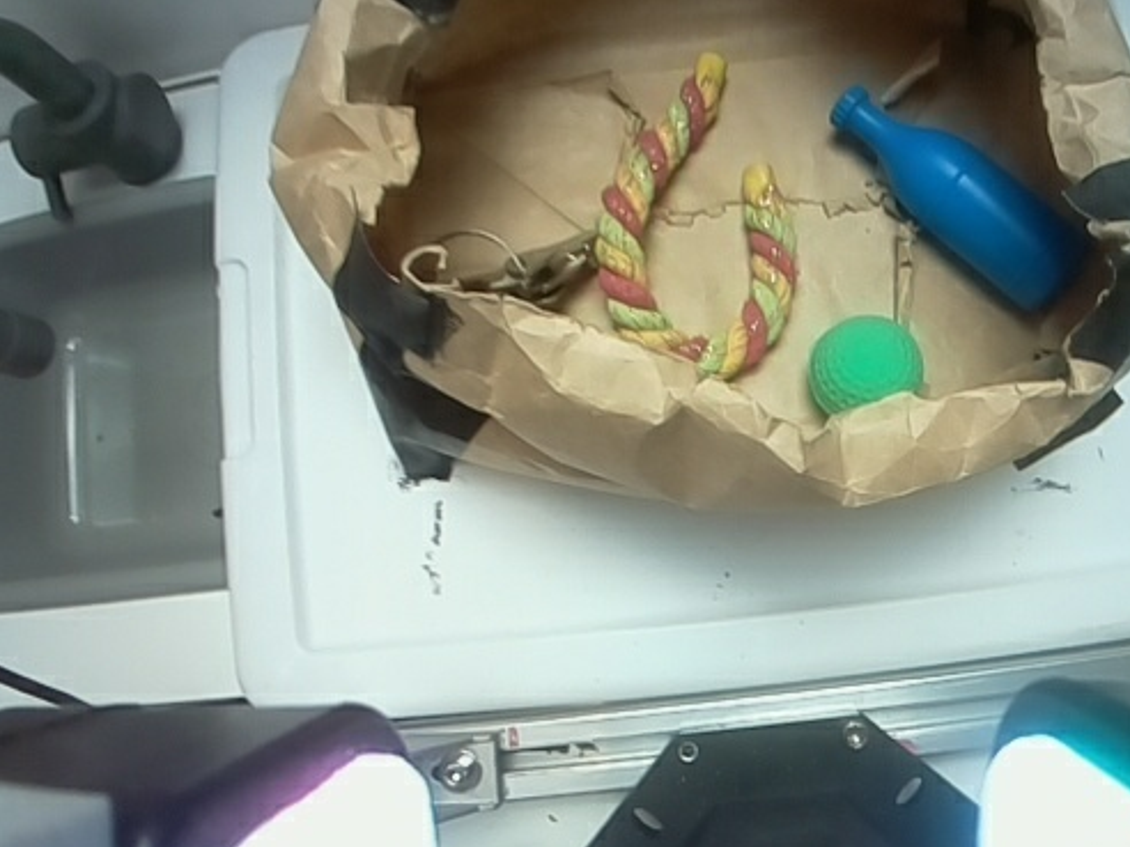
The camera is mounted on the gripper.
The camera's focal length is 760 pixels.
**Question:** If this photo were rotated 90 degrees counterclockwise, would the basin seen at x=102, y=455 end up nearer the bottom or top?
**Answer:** bottom

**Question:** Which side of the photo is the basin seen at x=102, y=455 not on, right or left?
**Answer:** right

